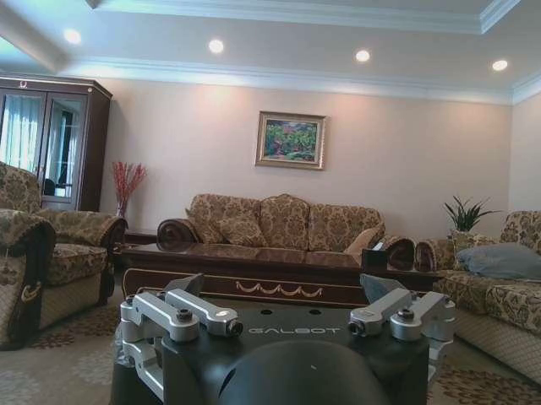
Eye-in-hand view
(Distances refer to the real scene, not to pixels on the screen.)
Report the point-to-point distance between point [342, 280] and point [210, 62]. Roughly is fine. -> 10 ft
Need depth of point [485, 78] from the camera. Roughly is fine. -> 12 ft
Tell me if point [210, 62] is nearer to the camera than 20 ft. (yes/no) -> yes
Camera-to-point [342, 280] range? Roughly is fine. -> 6 ft
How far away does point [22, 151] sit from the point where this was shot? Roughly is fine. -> 12 ft
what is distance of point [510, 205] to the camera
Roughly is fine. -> 12 ft
